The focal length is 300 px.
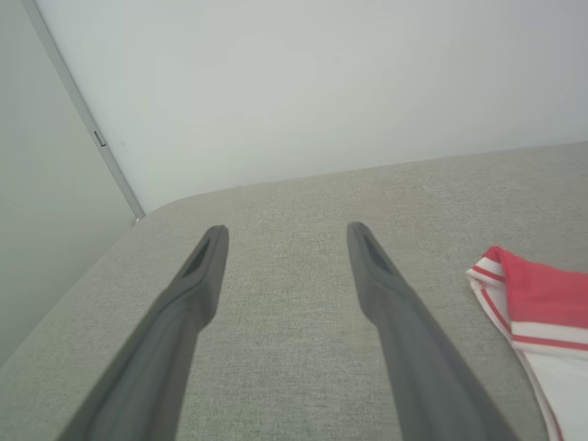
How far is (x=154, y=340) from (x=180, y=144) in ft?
2.317

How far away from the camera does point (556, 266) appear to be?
9.04 inches

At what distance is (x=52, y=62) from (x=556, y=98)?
3.285 feet

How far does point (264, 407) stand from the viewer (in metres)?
0.200

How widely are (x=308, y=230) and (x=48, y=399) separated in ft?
0.910

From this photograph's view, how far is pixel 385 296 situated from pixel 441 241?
0.792ft

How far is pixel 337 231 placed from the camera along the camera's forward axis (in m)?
0.334

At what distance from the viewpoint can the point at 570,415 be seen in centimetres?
15.7

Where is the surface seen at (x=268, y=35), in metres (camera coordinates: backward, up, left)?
(-0.556, 0.351, 0.047)

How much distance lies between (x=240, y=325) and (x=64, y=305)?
25.1 cm

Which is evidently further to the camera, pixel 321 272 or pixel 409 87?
pixel 409 87

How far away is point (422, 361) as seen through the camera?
6.1cm

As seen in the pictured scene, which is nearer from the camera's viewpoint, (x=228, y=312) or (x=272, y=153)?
(x=228, y=312)

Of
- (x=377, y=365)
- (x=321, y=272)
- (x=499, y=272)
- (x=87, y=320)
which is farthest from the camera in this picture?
(x=87, y=320)

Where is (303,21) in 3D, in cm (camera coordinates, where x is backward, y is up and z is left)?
(-53.6, 36.5, -1.8)

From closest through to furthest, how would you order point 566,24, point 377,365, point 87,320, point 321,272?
point 377,365 < point 321,272 < point 87,320 < point 566,24

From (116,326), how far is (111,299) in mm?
51

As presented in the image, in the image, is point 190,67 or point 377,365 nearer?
point 377,365

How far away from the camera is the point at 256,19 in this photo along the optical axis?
1.785 feet

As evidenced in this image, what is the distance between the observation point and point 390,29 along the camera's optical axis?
522 mm

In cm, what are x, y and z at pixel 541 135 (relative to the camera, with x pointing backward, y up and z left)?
(-57.2, 17.1, -50.0)

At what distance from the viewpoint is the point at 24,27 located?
1.787ft

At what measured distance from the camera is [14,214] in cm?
51.6
